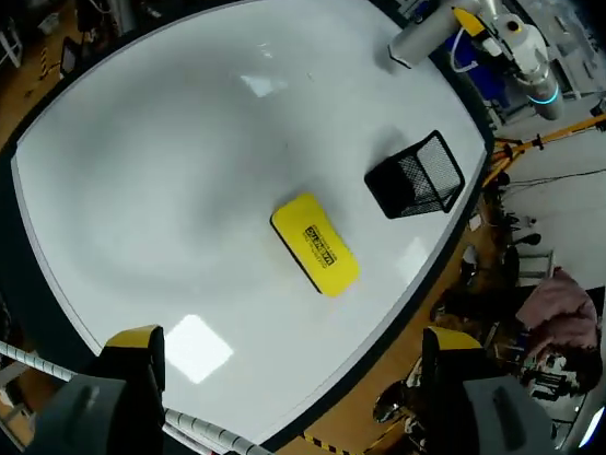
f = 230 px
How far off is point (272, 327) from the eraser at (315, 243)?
Approximately 104mm.
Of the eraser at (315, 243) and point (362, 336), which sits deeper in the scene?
It's point (362, 336).
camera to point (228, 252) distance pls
Approximately 229mm.
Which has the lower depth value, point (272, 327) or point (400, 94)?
Point (272, 327) is the nearer one.
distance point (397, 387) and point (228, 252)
1595mm or so.
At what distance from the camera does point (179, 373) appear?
Around 192mm.
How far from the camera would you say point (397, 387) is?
1184mm, roughly.
